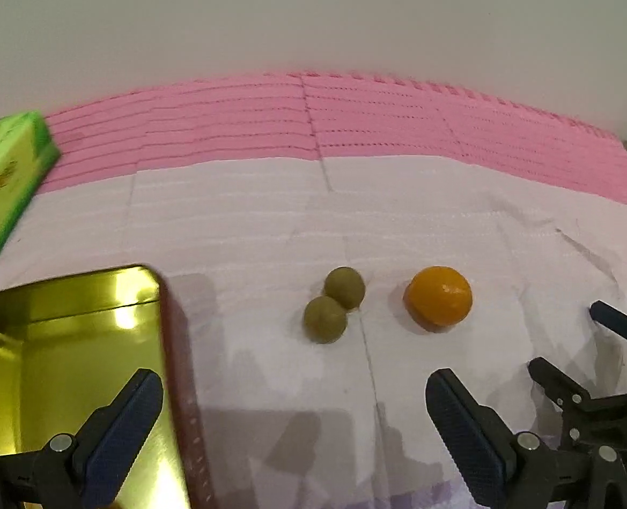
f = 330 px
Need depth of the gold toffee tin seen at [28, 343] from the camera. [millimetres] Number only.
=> 153
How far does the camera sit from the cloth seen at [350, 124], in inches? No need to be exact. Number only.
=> 11
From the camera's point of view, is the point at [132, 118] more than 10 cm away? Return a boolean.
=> True
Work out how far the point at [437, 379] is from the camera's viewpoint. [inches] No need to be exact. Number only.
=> 4
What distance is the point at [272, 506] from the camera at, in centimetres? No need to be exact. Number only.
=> 13
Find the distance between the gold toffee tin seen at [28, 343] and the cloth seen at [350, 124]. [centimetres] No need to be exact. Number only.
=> 32
